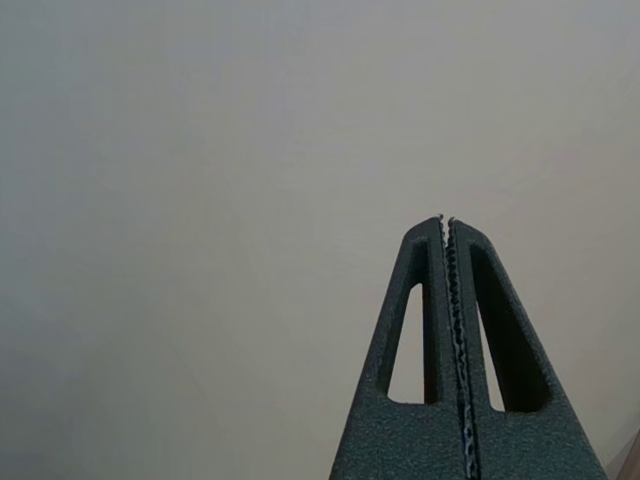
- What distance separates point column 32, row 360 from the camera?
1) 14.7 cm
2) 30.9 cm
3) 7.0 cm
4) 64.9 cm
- 4
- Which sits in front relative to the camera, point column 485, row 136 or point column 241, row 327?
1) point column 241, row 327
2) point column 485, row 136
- 2
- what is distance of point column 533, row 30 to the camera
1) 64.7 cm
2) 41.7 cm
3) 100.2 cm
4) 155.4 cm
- 2
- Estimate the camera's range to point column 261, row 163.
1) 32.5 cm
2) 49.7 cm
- 2
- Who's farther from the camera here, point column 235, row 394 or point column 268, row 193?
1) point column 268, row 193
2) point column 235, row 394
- 2
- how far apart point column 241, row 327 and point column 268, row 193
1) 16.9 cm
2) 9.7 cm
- 1
